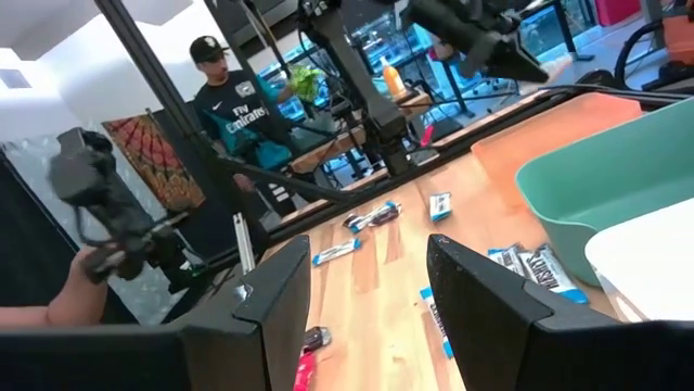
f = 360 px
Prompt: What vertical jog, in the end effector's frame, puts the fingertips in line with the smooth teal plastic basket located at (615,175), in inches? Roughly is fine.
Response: You'd move 2 in down.

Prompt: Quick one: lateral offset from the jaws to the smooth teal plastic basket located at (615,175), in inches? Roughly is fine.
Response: Just about 10 in right.

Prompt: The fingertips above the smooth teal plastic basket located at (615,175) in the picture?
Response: No.

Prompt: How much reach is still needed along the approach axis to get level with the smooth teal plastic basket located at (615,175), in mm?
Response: Around 249 mm forward.

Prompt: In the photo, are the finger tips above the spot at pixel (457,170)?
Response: No.

